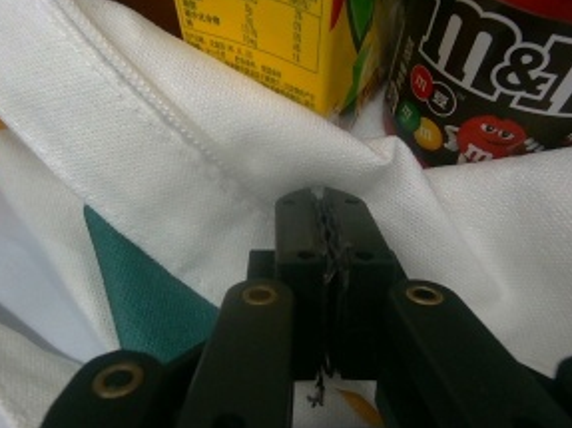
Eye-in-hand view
<question>The fabric near [329, 166] — depth? Answer in a sentence. Write "missing" for anything that's not in the picture.</question>
<answer>Looking through the camera, the fabric near [329, 166] is about 9.6 cm away.</answer>
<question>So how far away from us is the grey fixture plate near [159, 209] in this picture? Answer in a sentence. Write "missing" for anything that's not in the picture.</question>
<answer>missing</answer>
<question>I'd like the distance from the camera to the yellow carton near [270, 30]. Answer in a sentence. Write "missing" for anything that's not in the picture.</question>
<answer>Seen from the camera, the yellow carton near [270, 30] lies at a depth of 9.6 cm.</answer>
